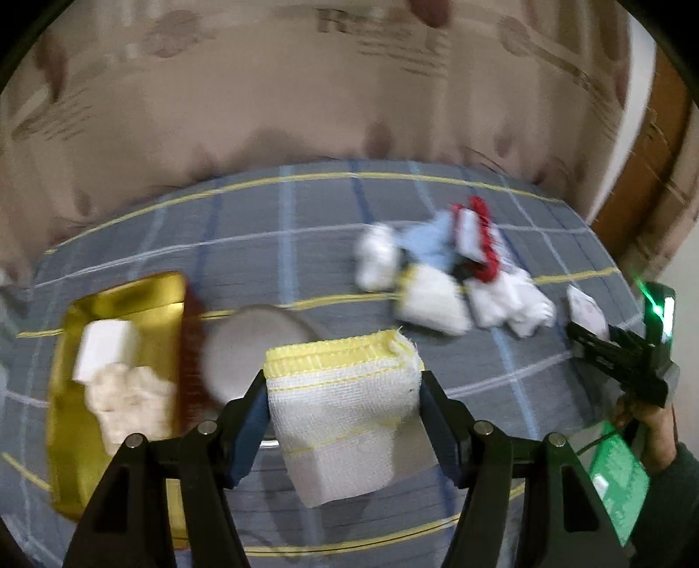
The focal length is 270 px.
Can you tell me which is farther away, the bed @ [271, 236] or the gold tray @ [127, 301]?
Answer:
the bed
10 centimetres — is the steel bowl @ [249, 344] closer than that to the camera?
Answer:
no
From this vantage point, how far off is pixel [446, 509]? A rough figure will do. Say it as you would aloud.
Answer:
fifteen centimetres
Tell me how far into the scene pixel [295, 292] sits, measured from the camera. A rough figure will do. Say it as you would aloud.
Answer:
twenty-six centimetres
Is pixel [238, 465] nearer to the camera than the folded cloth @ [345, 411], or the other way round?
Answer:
pixel [238, 465]
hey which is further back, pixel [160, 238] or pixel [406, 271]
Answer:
pixel [160, 238]
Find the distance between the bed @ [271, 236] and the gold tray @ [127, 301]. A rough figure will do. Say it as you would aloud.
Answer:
nineteen centimetres
